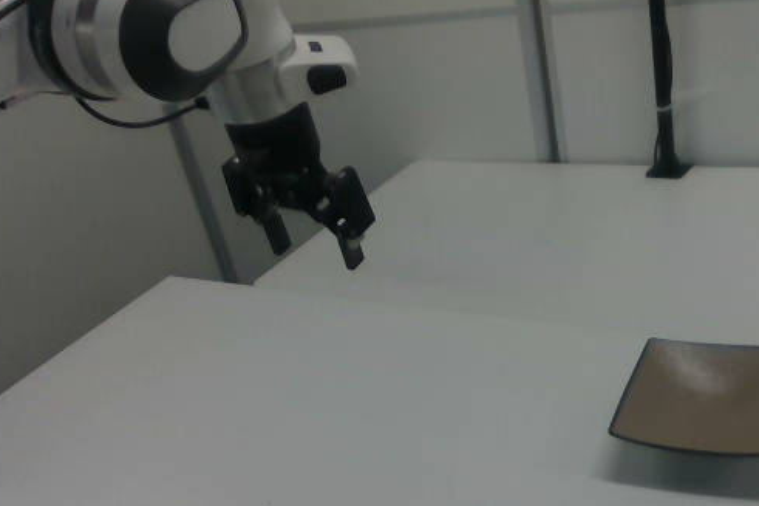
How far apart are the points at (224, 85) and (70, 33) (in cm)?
12.7
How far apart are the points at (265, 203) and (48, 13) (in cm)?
25.6
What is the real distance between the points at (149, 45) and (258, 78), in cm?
12.0
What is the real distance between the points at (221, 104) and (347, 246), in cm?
17.4
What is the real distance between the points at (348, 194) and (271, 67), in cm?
12.8
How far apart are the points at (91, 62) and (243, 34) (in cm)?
11.3
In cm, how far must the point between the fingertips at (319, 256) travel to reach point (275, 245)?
4.6
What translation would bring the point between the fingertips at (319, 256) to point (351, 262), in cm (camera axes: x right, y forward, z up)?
3.7, -3.4, -1.0
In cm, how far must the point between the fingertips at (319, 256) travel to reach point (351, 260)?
5.1
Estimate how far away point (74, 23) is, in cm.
66.8
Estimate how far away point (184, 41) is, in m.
0.669
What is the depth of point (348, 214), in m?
0.847
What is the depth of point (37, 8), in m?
0.686
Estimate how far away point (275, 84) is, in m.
0.773
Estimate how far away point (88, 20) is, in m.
0.661
